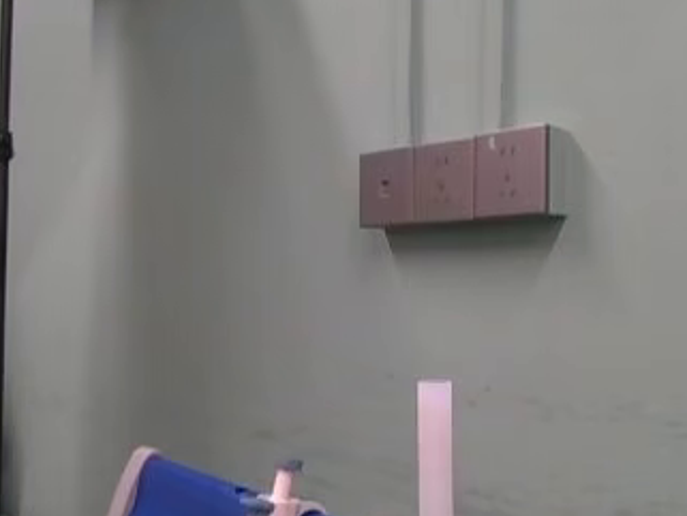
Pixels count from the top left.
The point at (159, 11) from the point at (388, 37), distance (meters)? It comes to 0.558 m.
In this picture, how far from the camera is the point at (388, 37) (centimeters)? Estimated at 101.4 cm.
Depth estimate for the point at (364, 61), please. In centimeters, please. Depth: 104.4 cm.
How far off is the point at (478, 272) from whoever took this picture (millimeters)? Maybe 894 mm.
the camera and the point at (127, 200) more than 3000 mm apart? No.
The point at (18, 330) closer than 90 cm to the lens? No.
